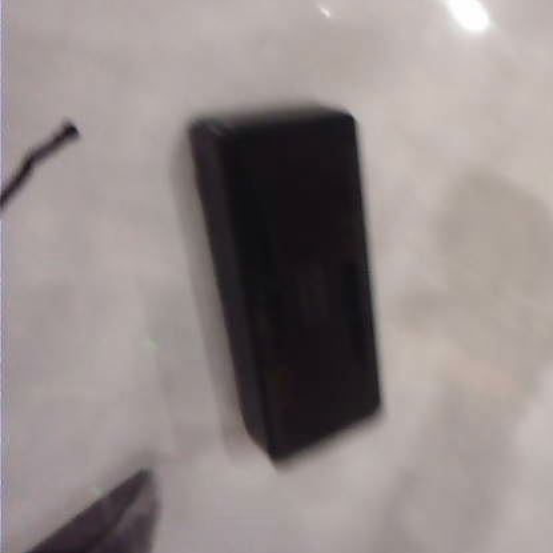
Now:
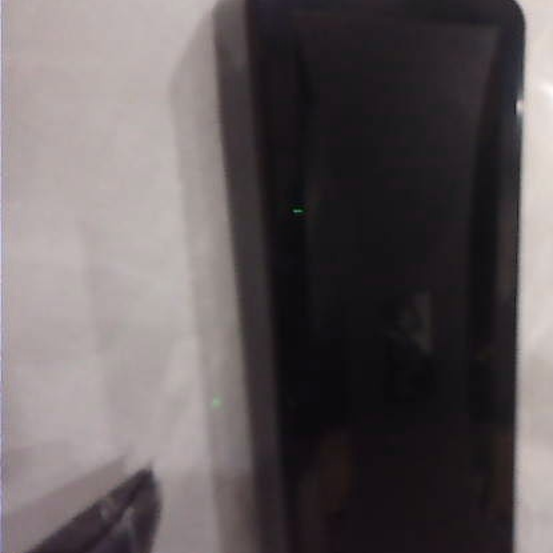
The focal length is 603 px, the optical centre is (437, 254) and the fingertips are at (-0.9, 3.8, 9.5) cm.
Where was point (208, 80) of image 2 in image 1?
[189, 173]
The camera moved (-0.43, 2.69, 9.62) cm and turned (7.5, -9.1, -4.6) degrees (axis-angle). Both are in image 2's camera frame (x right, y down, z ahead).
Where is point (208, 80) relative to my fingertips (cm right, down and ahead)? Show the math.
Match in image 1: (189, 173)
Lens distortion: small
With the camera's turn undone = (189, 173) rotated by (-7.5, 9.1, 4.6) degrees = (301, 240)
Shift in y = 240 - 80 = 160 px
Pixels from centre = 240 - 254 = -14 px
Depth = (focal length × move down - pixels from centre × move ahead) / shift = (603 × 2.69 - (-14) × 9.62) / 160 = (1622.07 - (-134.68)) / 160 = 1756.75 / 160 = 11.0 cm
Right of the camera = (x - centre x) × depth / focal length = (208 - 437) × 11.0 / 603 = -4.2 cm
Down from the camera = (y - centre y) × depth / focal length = (80 - 254) × 11.0 / 603 = -3.2 cm
Offset = (right, down, depth) - fingertips = (-4.2, -3.2, 11.0) - (-0.9, 3.8, 9.5) = (-3.3, -7.0, 1.5) cm
Between the fingers? no
